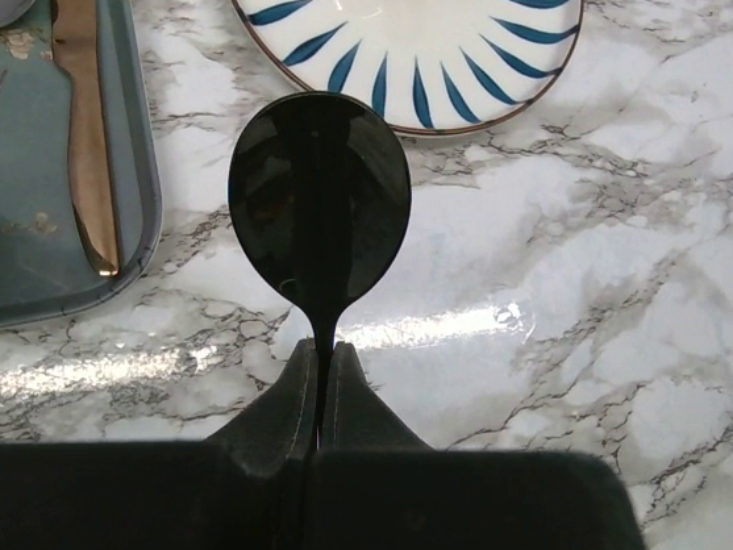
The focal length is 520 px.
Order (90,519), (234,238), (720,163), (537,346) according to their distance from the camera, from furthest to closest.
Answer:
(720,163), (537,346), (234,238), (90,519)

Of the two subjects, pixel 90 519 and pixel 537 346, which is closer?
pixel 90 519

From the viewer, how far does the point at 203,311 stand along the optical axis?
240 millimetres

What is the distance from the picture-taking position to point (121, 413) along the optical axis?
225 millimetres

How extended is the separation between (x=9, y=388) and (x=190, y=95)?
15.9 cm

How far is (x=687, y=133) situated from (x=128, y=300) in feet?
1.098

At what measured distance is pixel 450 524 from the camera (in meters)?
0.031

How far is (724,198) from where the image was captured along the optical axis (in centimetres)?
32.0

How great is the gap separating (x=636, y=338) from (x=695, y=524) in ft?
0.344

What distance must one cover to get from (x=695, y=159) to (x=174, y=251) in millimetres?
308

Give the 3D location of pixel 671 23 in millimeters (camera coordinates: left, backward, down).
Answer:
(-193, -334, -160)

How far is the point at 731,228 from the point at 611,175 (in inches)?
3.37

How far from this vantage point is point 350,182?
11.7 centimetres

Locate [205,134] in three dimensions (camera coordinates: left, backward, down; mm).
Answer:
(80, -255, -69)

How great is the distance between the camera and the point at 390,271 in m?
0.264

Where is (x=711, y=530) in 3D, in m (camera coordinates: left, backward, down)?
(-0.189, -0.280, 0.140)

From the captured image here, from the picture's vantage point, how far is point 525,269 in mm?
281

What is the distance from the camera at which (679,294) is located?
11.85 inches

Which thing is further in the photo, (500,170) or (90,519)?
(500,170)

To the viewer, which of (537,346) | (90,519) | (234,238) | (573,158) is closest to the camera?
(90,519)

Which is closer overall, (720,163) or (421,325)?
(421,325)

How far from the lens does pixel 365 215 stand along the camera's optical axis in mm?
120

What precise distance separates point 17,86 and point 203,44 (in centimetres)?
8.8
